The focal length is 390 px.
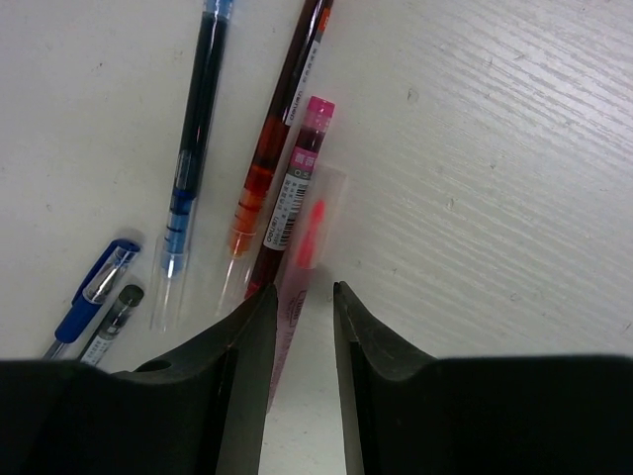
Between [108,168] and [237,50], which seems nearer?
[237,50]

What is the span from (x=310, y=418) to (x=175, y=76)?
0.16m

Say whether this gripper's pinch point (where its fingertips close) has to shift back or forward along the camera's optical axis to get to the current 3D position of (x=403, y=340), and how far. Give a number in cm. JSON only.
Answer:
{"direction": "back", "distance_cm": 6.0}

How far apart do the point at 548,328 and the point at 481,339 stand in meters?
0.03

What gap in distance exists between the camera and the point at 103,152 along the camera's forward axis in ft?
0.53

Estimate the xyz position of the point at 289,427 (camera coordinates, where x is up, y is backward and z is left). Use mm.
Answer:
(-89, -185, 14)

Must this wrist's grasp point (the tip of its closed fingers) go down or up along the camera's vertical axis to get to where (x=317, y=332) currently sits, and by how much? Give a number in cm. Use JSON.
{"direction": "down", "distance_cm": 2.0}

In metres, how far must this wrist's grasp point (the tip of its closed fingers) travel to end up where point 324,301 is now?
0.02

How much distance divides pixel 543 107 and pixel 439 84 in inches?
1.42

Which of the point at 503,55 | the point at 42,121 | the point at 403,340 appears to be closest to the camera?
the point at 403,340

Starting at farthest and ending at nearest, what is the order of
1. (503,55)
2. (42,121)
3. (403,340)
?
(42,121)
(503,55)
(403,340)

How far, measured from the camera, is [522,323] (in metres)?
0.15

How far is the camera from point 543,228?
14.3cm

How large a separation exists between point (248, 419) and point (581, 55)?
14.9 centimetres

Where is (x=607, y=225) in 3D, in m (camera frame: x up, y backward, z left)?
(0.005, -0.139, -0.104)

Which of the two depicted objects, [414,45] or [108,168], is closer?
[414,45]

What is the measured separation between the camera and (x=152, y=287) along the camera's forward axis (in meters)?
0.18

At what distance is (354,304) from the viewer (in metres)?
0.12

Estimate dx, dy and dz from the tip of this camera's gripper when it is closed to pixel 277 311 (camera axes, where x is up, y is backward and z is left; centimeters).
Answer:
(-0.9, -0.8, 1.1)

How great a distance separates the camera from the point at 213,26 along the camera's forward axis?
5.37 inches

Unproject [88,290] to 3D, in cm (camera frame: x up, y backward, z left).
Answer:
(-2.3, -17.6, 10.4)

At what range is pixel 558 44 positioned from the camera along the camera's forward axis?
12.7 cm

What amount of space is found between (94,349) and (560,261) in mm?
207

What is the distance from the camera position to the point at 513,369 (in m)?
0.03

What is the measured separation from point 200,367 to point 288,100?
100 mm

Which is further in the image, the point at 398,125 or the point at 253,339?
the point at 398,125

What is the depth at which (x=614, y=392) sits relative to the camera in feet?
0.10
